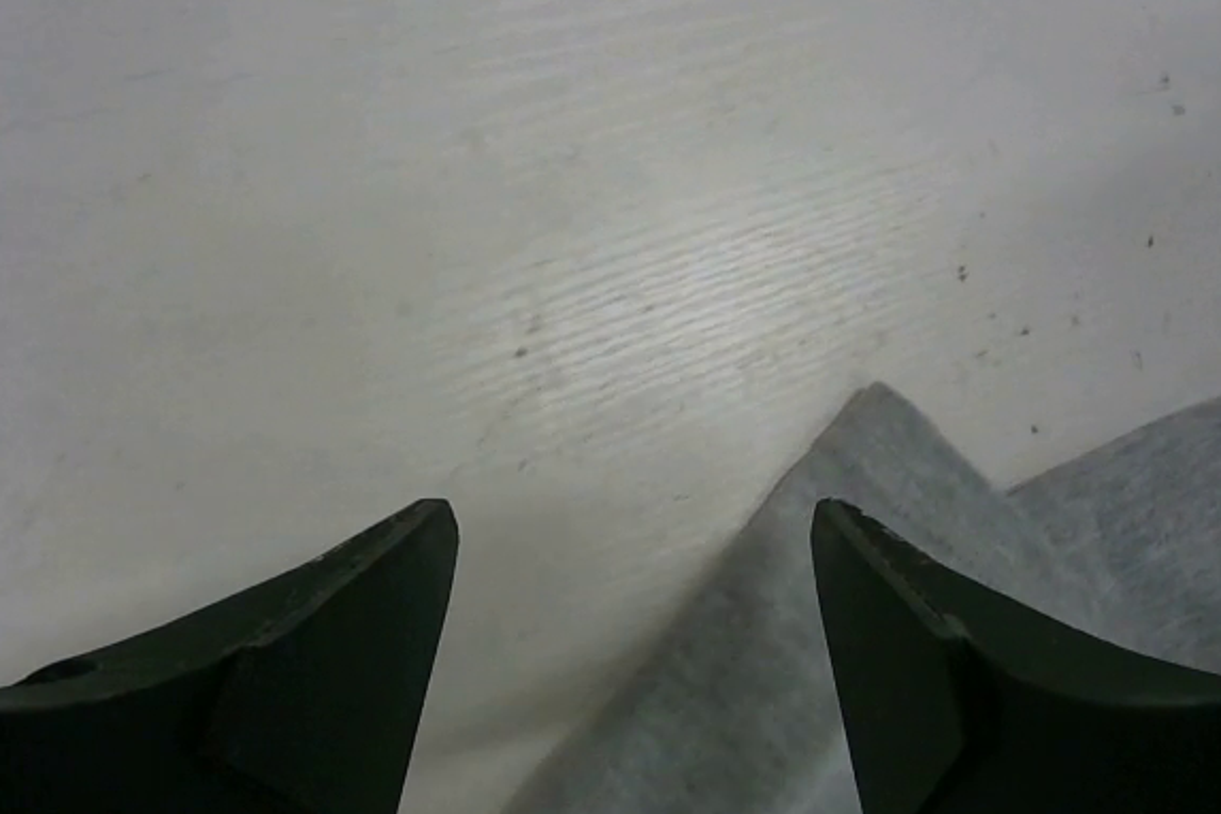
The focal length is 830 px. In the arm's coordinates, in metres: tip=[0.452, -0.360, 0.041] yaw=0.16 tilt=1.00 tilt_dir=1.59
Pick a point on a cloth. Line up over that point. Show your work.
Cloth: pixel (1194, 542)
Going straight down, the gripper lands at: (607, 519)
Gap right in the picture ≈ 0.145 m
Gap up in the picture ≈ -0.006 m
Picture right, in the arm's axes = (cos(yaw), sin(yaw)) = (cos(0.16), sin(0.16)) = (0.987, 0.159)
Picture up, in the arm's axes = (-sin(yaw), cos(yaw)) = (-0.159, 0.987)
Move = gap right × picture right + gap up × picture up = 0.145 × (0.987, 0.159) + (-0.006) × (-0.159, 0.987) = (0.144, 0.017) m
Goal = tip + move = (0.452, -0.360) + (0.144, 0.017) = (0.596, -0.343) m
Length of the move = √(0.144² + 0.017²) = 0.145 m
Lined up to begin with (within 0.02 m)? 0.145 ≥ 0.02, so no
